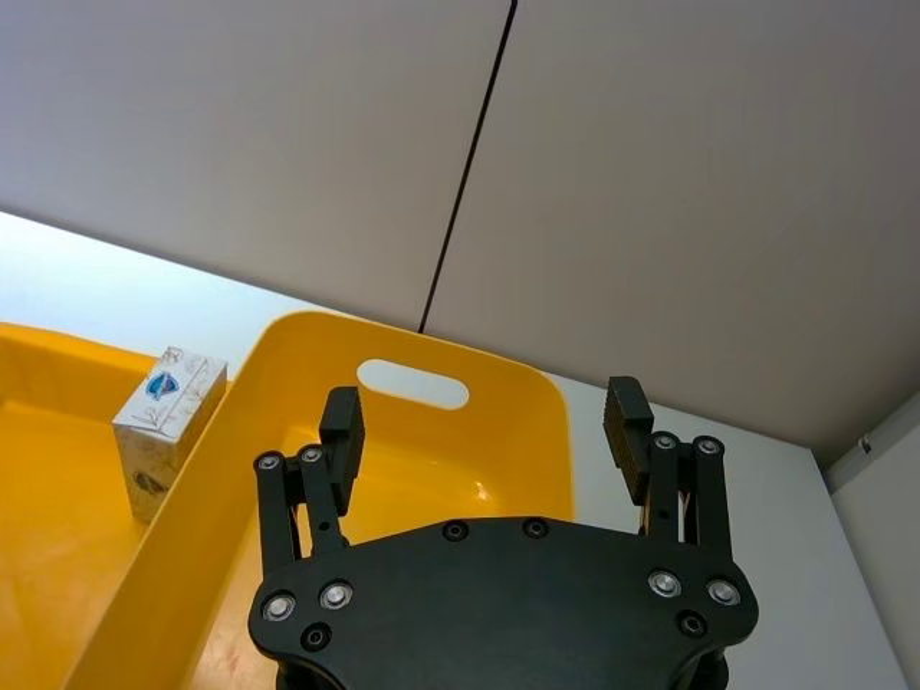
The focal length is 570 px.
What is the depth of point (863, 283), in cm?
42.4
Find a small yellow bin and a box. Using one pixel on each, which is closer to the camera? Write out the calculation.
Small yellow bin: pixel (483, 459), depth ≈ 43.4 cm
Box: pixel (161, 423), depth ≈ 29.2 cm
Compare the depths: 29.2 < 43.4
Closer: box
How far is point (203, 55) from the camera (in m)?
0.400
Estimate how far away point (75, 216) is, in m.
0.512
